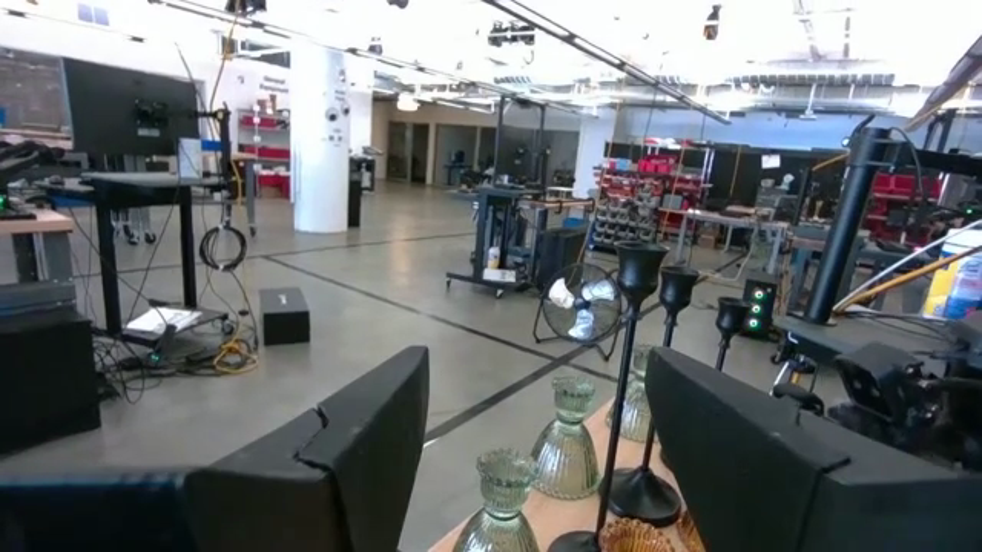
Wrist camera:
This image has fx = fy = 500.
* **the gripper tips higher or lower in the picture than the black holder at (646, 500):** Higher
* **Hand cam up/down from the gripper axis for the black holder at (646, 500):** Down
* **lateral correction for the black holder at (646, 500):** Right
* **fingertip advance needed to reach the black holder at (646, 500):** 0.226 meters
